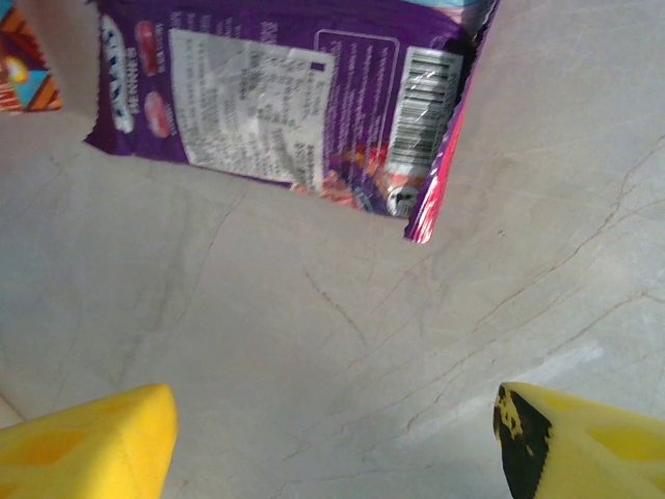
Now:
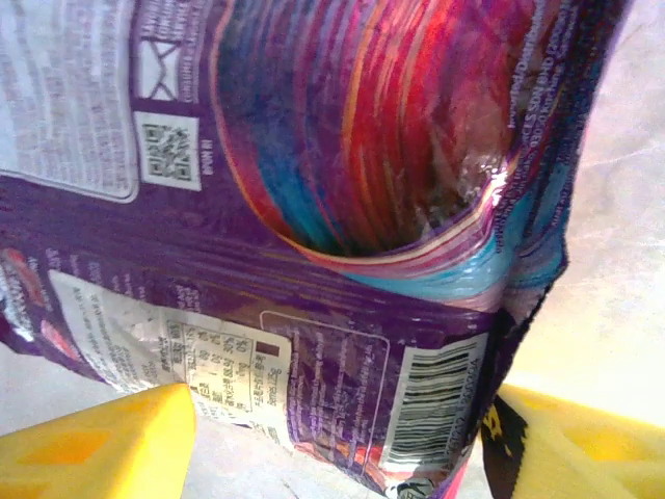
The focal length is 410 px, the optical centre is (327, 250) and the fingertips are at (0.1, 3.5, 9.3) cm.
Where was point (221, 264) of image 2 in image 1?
out of view
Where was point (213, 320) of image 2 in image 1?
[284, 48]
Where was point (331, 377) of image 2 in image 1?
[358, 83]
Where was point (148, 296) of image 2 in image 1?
[241, 33]
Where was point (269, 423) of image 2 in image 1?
[310, 140]
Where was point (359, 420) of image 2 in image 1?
[374, 119]
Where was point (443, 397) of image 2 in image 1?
[431, 99]
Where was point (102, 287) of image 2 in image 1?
[208, 33]
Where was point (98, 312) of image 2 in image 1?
[201, 57]
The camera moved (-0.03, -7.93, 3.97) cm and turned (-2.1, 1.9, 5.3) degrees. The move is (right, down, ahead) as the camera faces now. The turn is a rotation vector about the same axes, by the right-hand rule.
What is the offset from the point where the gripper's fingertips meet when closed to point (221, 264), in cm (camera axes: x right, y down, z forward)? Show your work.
Match in image 1: out of view, so can't triangulate
Depth by eye ≈ 7.5 cm
Right of the camera = (x - centre x) · depth / focal length = (221 - 327) · 7.5 / 410 = -1.9 cm
Down from the camera = (y - centre y) · depth / focal length = (264 - 250) · 7.5 / 410 = 0.3 cm
From the fingertips = (right, down, depth) - fingertips = (-1.9, 0.3, 7.5) - (0.1, 3.5, 9.3) = (-2.0, -3.2, -1.8) cm
Is that point where the fingertips would close? no
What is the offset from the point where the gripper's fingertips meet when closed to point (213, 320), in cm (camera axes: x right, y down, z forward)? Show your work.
Match in image 1: (284, 48)
Lens distortion: small
With the camera's turn undone = (284, 48) rotated by (2.1, -1.9, -5.3) degrees = (250, 34)
Parallax in y = 34 - 320 = -286 px
Pixels from centre = 34 - 250 = -216 px
Depth = (focal length · move down - pixels from centre · move ahead) / parallax = (410 · (-7.93) - (-216) · 3.97) / (-286) = (-3251.3 - (-857.52)) / (-286) = -2393.78 / (-286) = 8.4 cm
Right of the camera = (x - centre x) · depth / focal length = (213 - 327) · 8.4 / 410 = -2.3 cm
Down from the camera = (y - centre y) · depth / focal length = (320 - 250) · 8.4 / 410 = 1.4 cm
From the fingertips = (right, down, depth) - fingertips = (-2.3, 1.4, 8.4) - (0.1, 3.5, 9.3) = (-2.4, -2.1, -0.9) cm
Is that point where the fingertips would close? no
